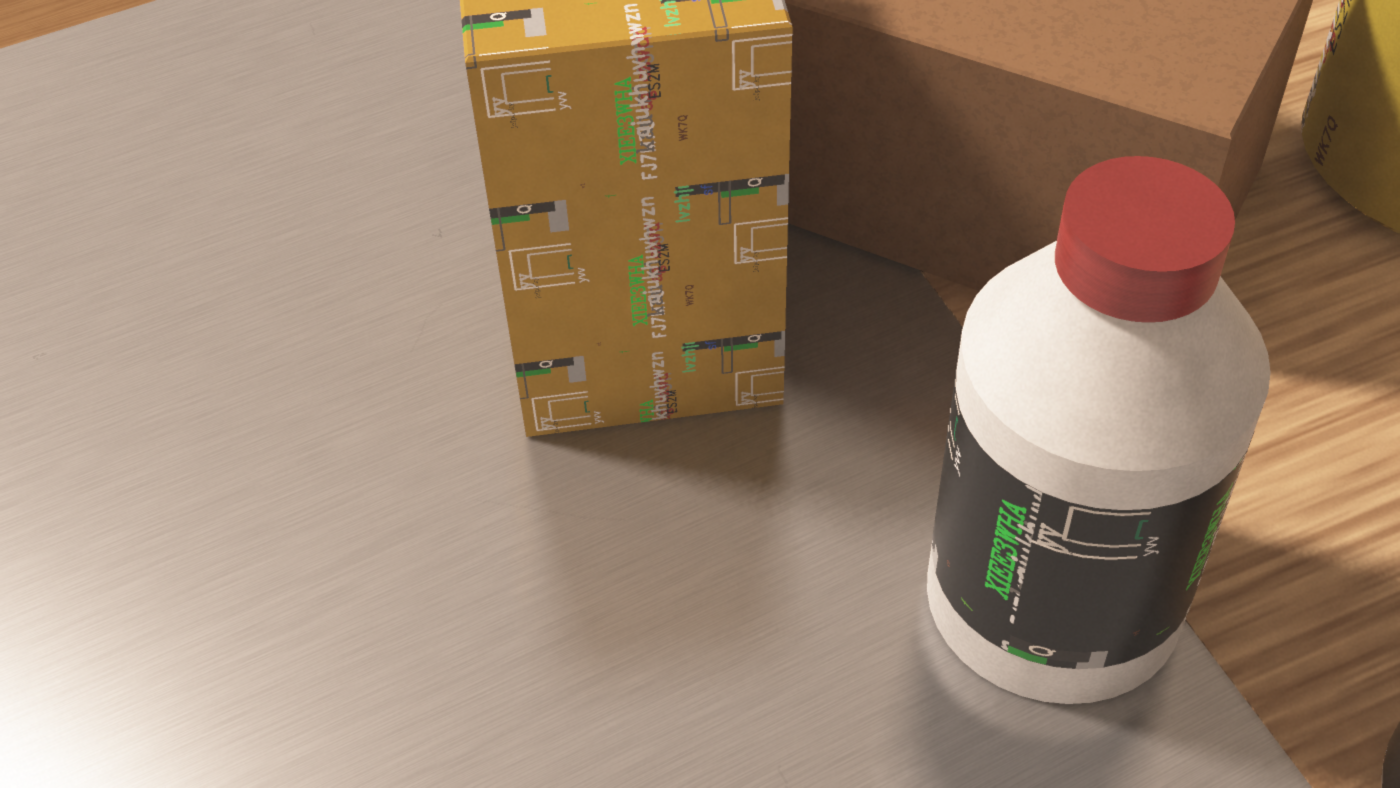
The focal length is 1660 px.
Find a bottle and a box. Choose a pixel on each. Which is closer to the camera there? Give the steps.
Bottle: at (1095, 438), depth ≈ 30.6 cm
Box: at (636, 201), depth ≈ 36.9 cm
Comparison: 30.6 < 36.9
Closer to the camera: bottle
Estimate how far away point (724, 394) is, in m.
0.423
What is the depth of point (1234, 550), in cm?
39.7
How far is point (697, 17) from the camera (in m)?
0.340
